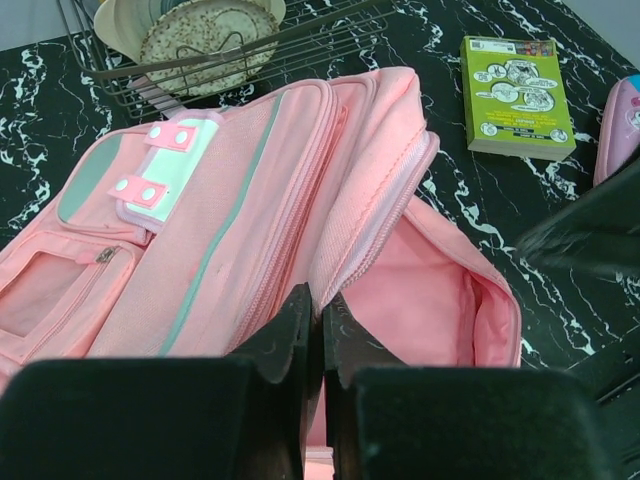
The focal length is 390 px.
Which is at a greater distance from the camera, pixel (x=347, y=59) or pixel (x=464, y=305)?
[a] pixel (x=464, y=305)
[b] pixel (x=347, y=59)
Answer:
b
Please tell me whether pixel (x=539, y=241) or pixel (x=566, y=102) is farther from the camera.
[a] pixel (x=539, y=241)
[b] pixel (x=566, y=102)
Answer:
b
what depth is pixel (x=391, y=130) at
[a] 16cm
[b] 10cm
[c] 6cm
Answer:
a
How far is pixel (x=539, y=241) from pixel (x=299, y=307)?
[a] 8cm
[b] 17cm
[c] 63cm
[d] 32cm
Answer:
b
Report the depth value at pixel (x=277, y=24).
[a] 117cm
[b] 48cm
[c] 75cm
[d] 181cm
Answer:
b
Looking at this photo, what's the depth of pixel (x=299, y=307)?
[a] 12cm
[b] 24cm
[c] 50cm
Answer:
a
